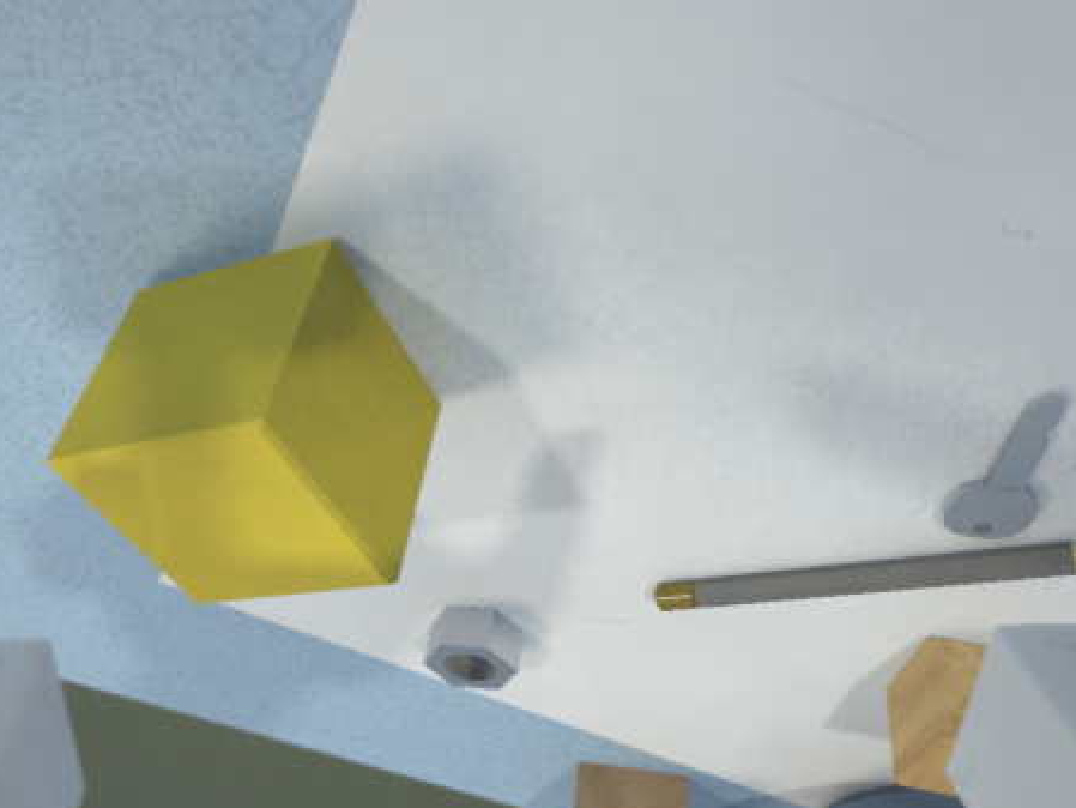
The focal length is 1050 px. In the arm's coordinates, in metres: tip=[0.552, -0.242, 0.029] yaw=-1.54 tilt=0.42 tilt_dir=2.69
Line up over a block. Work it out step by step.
Block: at (257, 430)
Going straight down, the gripper lands at: (617, 52)
Gap right in the picture: about -0.052 m
Gap up in the picture: about -0.048 m
Picture right, in the arm's axes = (cos(yaw), sin(yaw)) = (cos(-1.54), sin(-1.54)) = (0.031, -1.000)
Picture up, in the arm's axes = (-sin(yaw), cos(yaw)) = (1.000, 0.031)
Move = gap right * picture right + gap up * picture up = -0.052 * (0.031, -1.000) + (-0.048) * (1.000, 0.031) = (-0.050, 0.051) m
Target = tip + move = (0.552, -0.242) + (-0.050, 0.051) = (0.502, -0.191) m
Distance to move = sqrt((-0.050)^2 + 0.051^2) = 0.071 m
Lined up before the move (within 0.02 m)? 0.071 >= 0.02, so no
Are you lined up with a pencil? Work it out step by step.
Pencil: at (885, 576)
Going straight down, the gripper lands at: (617, 52)
Gap right in the picture: about 0.085 m
Gap up in the picture: about -0.126 m
Picture right, in the arm's axes = (cos(yaw), sin(yaw)) = (cos(-1.54), sin(-1.54)) = (0.031, -1.000)
Picture up, in the arm's axes = (-sin(yaw), cos(yaw)) = (1.000, 0.031)
Move = gap right * picture right + gap up * picture up = 0.085 * (0.031, -1.000) + (-0.126) * (1.000, 0.031) = (-0.123, -0.089) m
Target = tip + move = (0.552, -0.242) + (-0.123, -0.089) = (0.429, -0.331) m
Distance to move = sqrt((-0.123)^2 + (-0.089)^2) = 0.152 m
Lined up (within 0.02 m)? 0.152 >= 0.02, so no
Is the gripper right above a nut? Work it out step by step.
Nut: at (478, 638)
Going straight down, the gripper lands at: (617, 52)
Gap right in the picture: about -0.014 m
Gap up in the picture: about -0.183 m
Picture right, in the arm's axes = (cos(yaw), sin(yaw)) = (cos(-1.54), sin(-1.54)) = (0.031, -1.000)
Picture up, in the arm's axes = (-sin(yaw), cos(yaw)) = (1.000, 0.031)
Move = gap right * picture right + gap up * picture up = -0.014 * (0.031, -1.000) + (-0.183) * (1.000, 0.031) = (-0.183, 0.008) m
Target = tip + move = (0.552, -0.242) + (-0.183, 0.008) = (0.369, -0.234) m
Distance to move = sqrt((-0.183)^2 + 0.008^2) = 0.183 m
Lined up (within 0.02 m)? 0.183 >= 0.02, so no
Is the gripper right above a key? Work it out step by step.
Key: at (1007, 478)
Going straight down, the gripper lands at: (617, 52)
Gap right in the picture: about 0.098 m
Gap up in the picture: about -0.087 m
Picture right, in the arm's axes = (cos(yaw), sin(yaw)) = (cos(-1.54), sin(-1.54)) = (0.031, -1.000)
Picture up, in the arm's axes = (-sin(yaw), cos(yaw)) = (1.000, 0.031)
Move = gap right * picture right + gap up * picture up = 0.098 * (0.031, -1.000) + (-0.087) * (1.000, 0.031) = (-0.084, -0.101) m
Target = tip + move = (0.552, -0.242) + (-0.084, -0.101) = (0.468, -0.343) m
Distance to move = sqrt((-0.084)^2 + (-0.101)^2) = 0.131 m
Lined up (within 0.02 m)? 0.131 >= 0.02, so no
